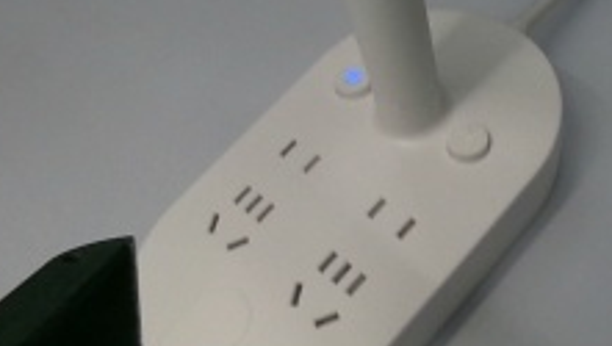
1. Which one is more in the foreground, the spot at (186, 128) or the spot at (472, 70)? Answer in a sentence.
Between the spot at (472, 70) and the spot at (186, 128), the nearer to the camera turns out to be the spot at (472, 70).
2. Say the depth of the stem at (389, 1). Answer in a sentence.
In this image, the depth of the stem at (389, 1) is roughly 162 millimetres.
3. Answer this for the image: the spot at (126, 244) closer to the camera than the spot at (203, 95)? Reply YES or NO.
YES
4. Find the real distance, not the image one, between the spot at (186, 128) and the stem at (389, 1). Answer in a sentence.
From the spot at (186, 128) to the stem at (389, 1) it is 151 millimetres.
